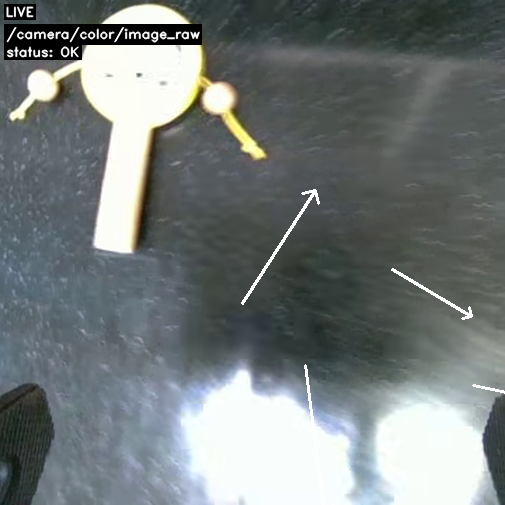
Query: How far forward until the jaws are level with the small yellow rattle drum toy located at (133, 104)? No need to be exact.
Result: 5 inches
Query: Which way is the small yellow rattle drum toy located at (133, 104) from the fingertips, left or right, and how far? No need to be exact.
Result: 2 inches left
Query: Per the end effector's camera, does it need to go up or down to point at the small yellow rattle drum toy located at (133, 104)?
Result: up
